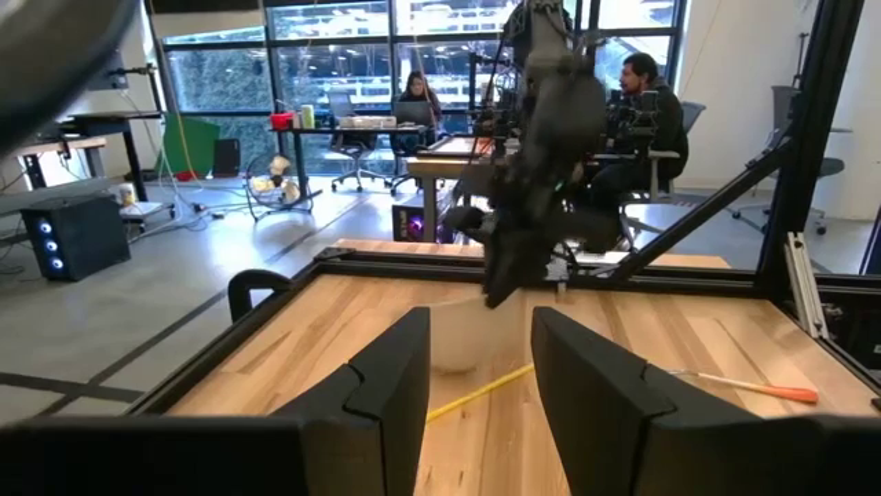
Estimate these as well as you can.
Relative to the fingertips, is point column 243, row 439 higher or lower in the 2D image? lower
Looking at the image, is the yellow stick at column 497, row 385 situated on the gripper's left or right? right
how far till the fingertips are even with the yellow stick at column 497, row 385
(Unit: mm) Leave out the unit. 319
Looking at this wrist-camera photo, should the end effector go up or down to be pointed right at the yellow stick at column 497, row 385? down
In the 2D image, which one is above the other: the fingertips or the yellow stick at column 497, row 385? the fingertips
